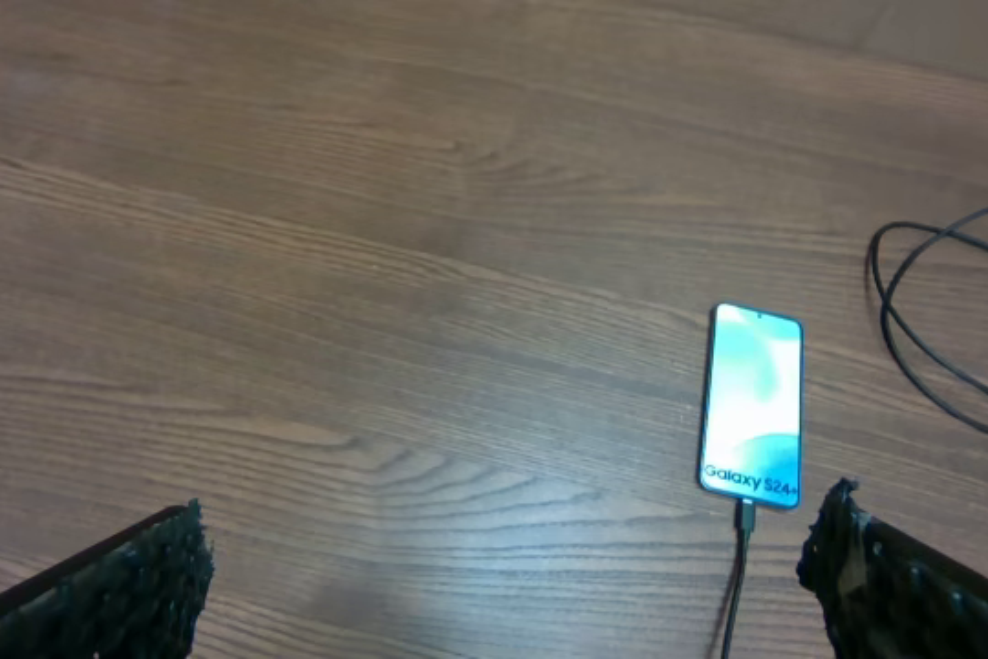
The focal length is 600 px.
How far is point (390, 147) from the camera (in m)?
0.54
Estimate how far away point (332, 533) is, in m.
0.40
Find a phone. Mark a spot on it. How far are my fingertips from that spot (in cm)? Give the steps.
Where the fingertips would meet: at (485, 541), depth ≈ 9.5 cm
Phone: at (752, 405), depth ≈ 46.2 cm
Ahead = object depth − fingertip depth = 46.2 − 9.5 = 36.7 cm
Right of the fingertips ≈ 20.5 cm
Down from the fingertips ≈ 2.5 cm
Total distance = √(ahead² + right² + down²) = √(36.7² + 20.5² + 2.5²) = 42.1 cm
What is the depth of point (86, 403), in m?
0.42
